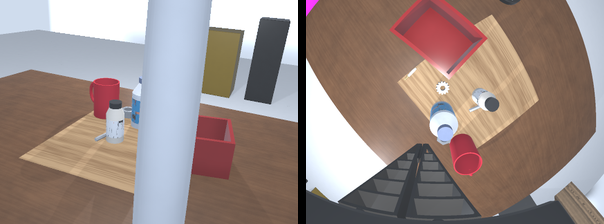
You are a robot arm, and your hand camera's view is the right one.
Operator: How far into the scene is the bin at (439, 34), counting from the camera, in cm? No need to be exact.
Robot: 32 cm.
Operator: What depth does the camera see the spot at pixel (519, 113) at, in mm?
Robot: 429 mm.
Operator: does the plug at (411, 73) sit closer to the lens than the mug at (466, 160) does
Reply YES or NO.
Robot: YES.
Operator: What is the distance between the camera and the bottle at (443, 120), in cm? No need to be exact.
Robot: 28 cm.
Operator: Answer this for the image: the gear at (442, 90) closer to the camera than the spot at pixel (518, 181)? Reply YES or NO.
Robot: YES.
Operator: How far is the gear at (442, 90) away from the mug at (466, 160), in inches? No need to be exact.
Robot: 8 in.
